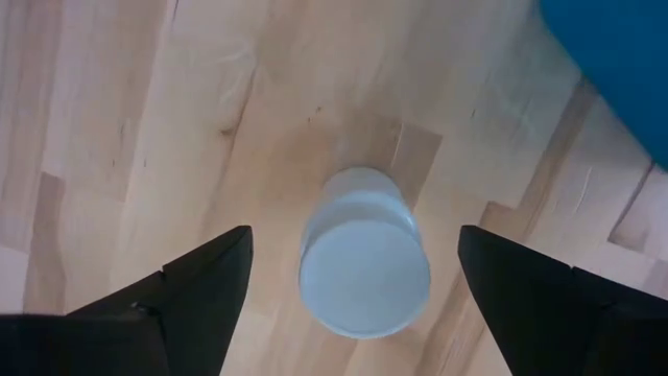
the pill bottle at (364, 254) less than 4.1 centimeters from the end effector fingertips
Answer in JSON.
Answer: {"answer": true}
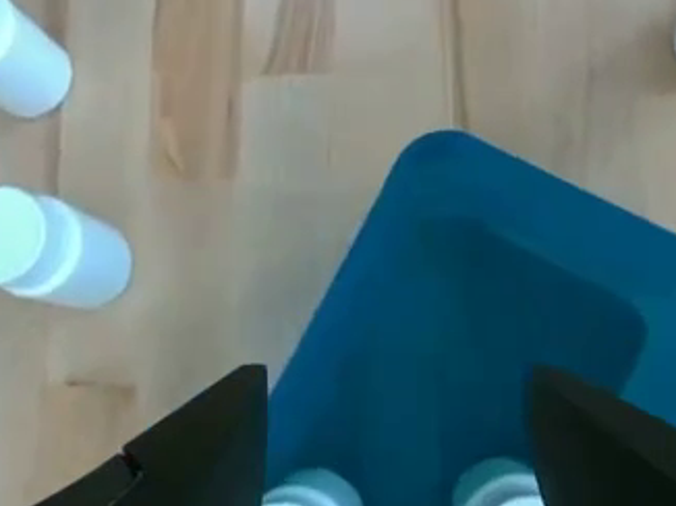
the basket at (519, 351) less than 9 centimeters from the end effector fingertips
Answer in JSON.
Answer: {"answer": false}
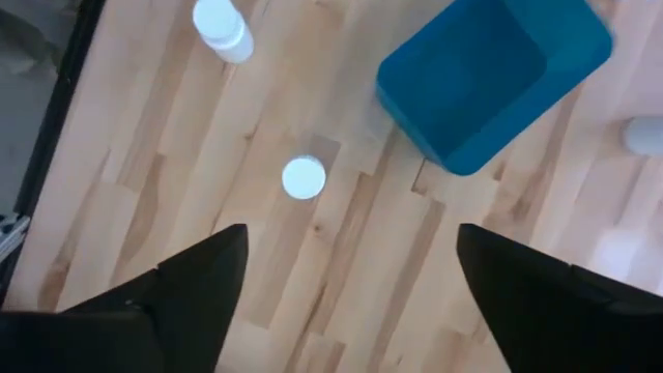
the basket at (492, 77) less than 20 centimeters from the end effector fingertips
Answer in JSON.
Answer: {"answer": false}
